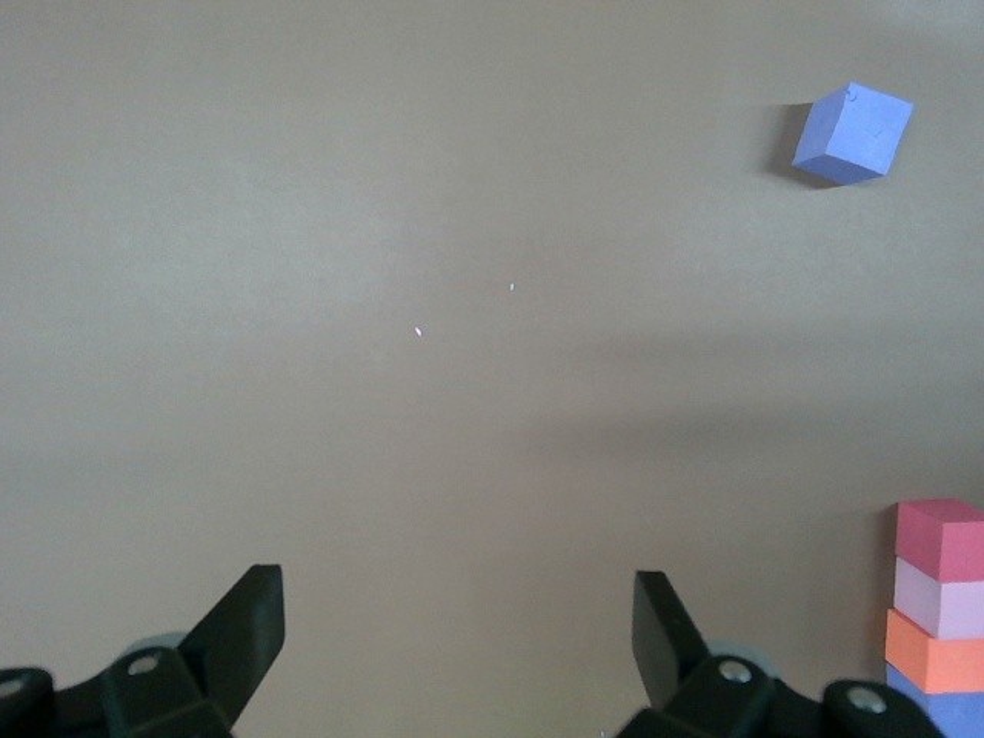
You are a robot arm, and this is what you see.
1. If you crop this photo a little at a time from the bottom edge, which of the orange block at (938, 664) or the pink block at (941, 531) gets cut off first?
The orange block
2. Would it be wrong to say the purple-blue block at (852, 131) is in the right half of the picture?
No
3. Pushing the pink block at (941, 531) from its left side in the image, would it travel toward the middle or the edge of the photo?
The edge
